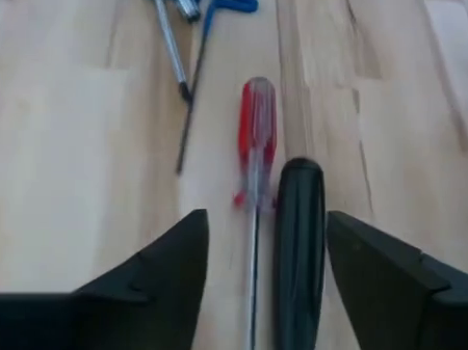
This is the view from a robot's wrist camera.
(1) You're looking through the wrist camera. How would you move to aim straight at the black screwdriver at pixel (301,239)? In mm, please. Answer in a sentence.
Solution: Shift 23 mm right and 43 mm down.
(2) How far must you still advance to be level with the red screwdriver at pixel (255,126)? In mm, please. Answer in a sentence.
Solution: That'd be 113 mm.
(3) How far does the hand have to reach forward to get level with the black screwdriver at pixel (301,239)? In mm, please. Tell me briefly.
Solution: Estimated 60 mm.
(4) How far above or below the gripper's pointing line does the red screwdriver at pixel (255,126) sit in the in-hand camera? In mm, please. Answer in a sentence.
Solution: Go 7 mm up.
